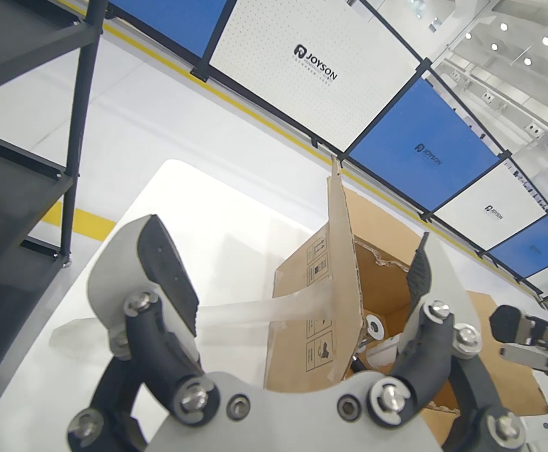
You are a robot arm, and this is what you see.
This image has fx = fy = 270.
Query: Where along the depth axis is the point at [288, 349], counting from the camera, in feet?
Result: 1.1 ft.
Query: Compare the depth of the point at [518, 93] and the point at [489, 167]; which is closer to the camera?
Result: The point at [489, 167].
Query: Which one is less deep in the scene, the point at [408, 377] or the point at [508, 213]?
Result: The point at [408, 377].
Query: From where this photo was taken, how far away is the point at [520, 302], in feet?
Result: 10.3 ft.
